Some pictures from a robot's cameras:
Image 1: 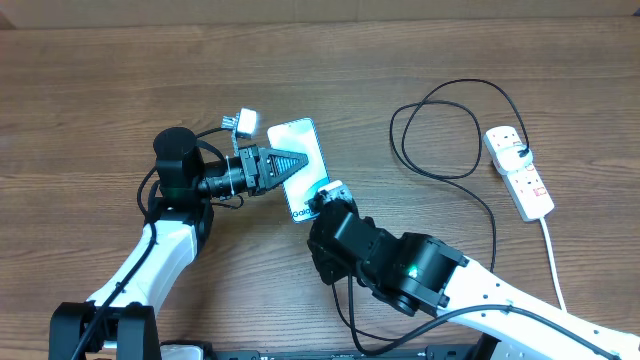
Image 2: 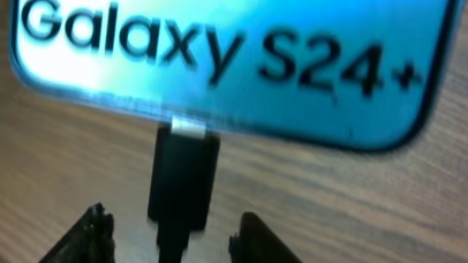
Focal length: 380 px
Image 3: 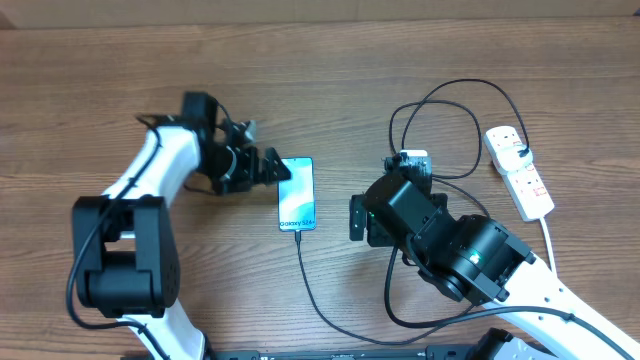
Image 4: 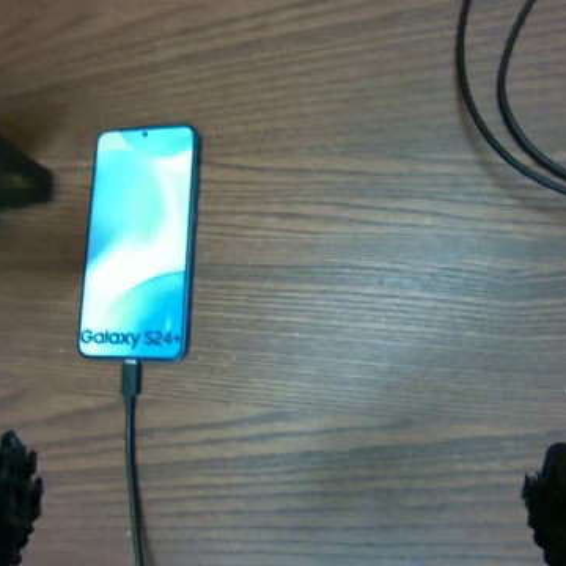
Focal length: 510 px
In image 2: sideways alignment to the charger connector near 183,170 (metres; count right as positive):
+0.001
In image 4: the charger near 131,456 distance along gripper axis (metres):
0.174
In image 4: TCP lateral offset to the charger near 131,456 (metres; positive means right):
-0.104
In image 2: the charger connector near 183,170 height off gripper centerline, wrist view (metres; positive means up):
+0.027
